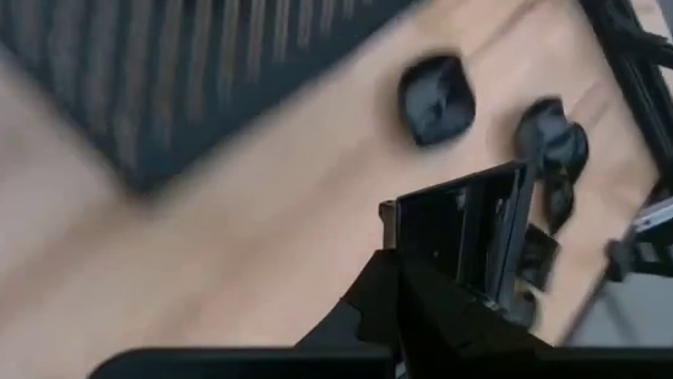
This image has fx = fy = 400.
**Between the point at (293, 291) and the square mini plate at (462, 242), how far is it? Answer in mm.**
It comes to 212 mm.

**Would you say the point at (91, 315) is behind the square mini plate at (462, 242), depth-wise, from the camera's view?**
yes

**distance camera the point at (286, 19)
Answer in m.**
I'd say 0.188 m.

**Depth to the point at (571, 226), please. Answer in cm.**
It's 47.5 cm away.

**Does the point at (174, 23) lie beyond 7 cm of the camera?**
yes

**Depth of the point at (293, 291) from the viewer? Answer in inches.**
Looks like 12.6 in.

